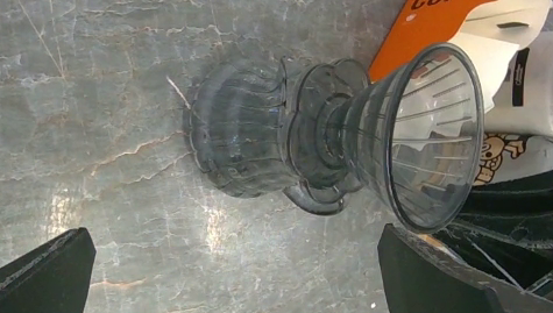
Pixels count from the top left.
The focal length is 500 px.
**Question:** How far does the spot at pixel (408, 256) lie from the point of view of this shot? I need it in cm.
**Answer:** Approx. 12.7 centimetres

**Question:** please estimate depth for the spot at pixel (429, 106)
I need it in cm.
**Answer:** Approx. 32.4 centimetres

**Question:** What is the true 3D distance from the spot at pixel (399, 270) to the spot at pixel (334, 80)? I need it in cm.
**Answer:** Approx. 20.4 centimetres

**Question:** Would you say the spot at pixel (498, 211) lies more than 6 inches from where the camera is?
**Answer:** Yes

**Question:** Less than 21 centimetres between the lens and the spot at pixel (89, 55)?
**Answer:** No

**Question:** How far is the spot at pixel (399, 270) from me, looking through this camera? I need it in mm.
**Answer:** Approx. 132 millimetres

